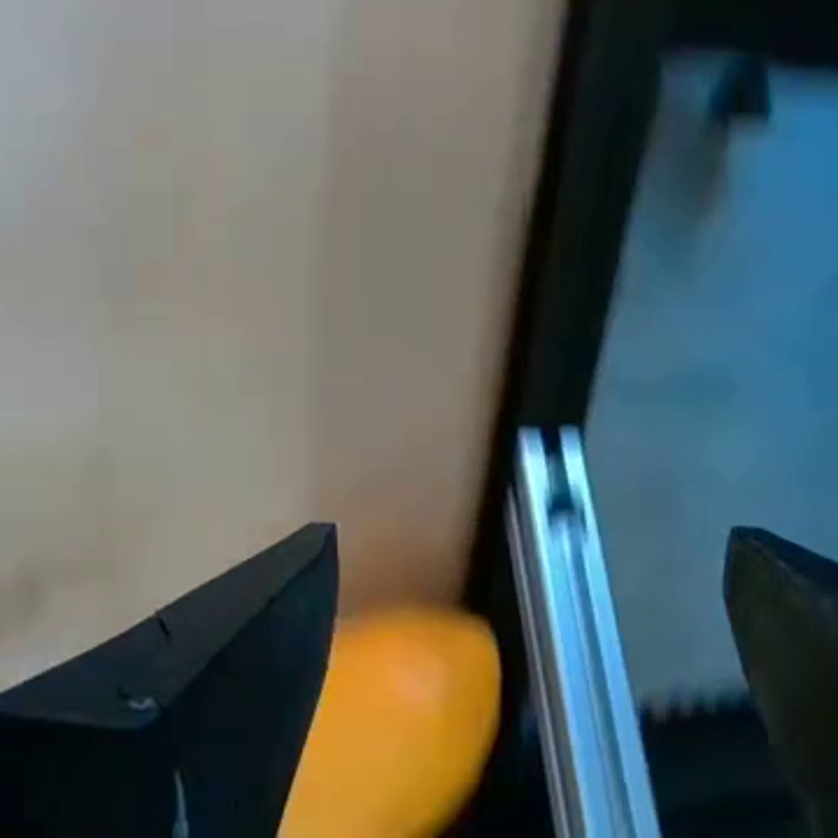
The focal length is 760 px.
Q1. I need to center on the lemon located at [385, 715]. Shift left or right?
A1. Left

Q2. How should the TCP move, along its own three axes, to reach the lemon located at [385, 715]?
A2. 2.5 cm left, 8.3 cm down, 6.2 cm forward

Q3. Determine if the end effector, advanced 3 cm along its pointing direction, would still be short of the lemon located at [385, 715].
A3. Yes

